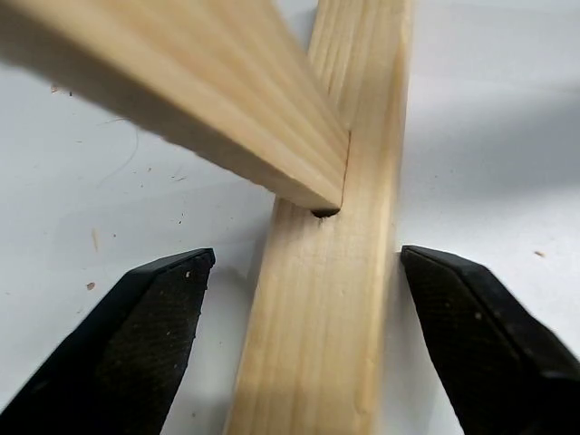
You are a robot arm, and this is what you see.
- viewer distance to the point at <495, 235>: 3.9 inches
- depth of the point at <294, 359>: 2.8 inches
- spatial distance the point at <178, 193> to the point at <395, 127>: 3.9 inches
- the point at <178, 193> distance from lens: 5.2 inches
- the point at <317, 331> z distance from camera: 2.9 inches
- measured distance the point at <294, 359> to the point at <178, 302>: 1.5 inches
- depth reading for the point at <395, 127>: 3.6 inches
